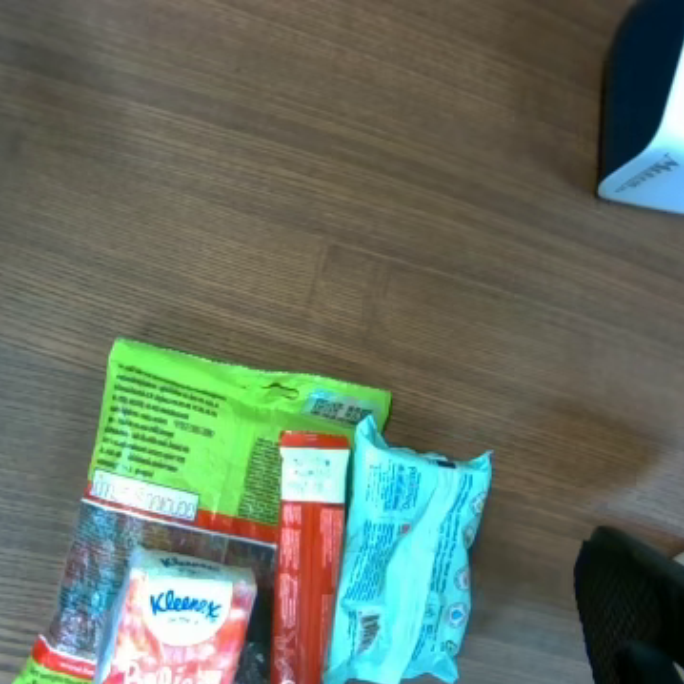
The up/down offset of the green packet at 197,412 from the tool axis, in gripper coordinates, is 8.2 centimetres down.
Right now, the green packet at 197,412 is 19.4 centimetres from the gripper tips.
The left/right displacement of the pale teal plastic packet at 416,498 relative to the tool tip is 6.8 centimetres to the right.
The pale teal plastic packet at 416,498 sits 28.9 centimetres from the camera.
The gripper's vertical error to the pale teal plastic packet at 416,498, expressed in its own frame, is 12.0 centimetres down.
